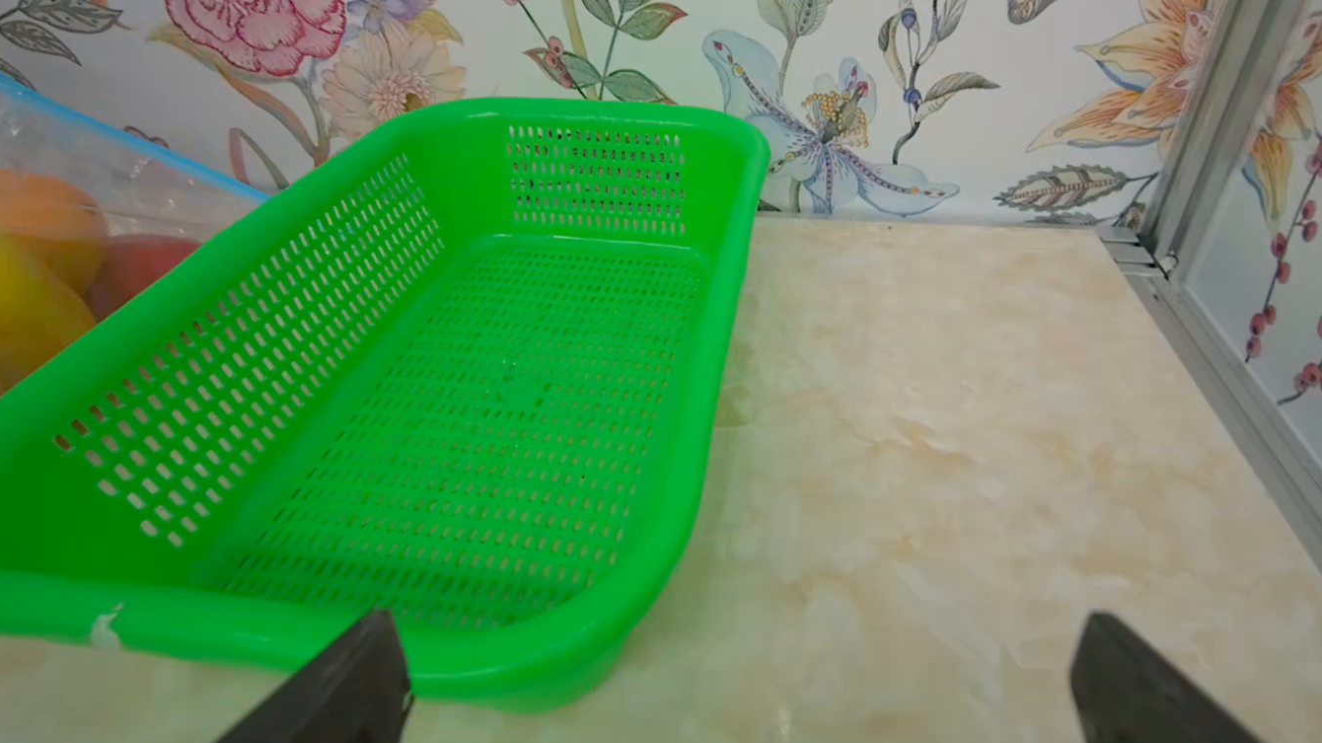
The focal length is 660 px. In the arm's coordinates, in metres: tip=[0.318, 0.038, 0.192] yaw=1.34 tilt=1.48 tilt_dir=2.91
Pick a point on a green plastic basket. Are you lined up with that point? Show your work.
Green plastic basket: pixel (399, 408)
Spot straight below the gripper: below the image
Offset right in the image ≈ -0.199 m
Offset up in the image ≈ 0.225 m
Image right, in the arm's axes = (cos(yaw), sin(yaw)) = (cos(1.34), sin(1.34)) = (0.229, 0.973)
Image up, in the arm's axes = (-sin(yaw), cos(yaw)) = (-0.973, 0.229)
Move = offset right * image right + offset up * image up = -0.199 * (0.229, 0.973) + 0.225 * (-0.973, 0.229) = (-0.264, -0.142) m
Target = tip + move = (0.318, 0.038) + (-0.264, -0.142) = (0.054, -0.104) m
Distance to move = sqrt((-0.264)^2 + (-0.142)^2) = 0.300 m
Lined up (within 0.02 m)? 0.300 >= 0.02, so no
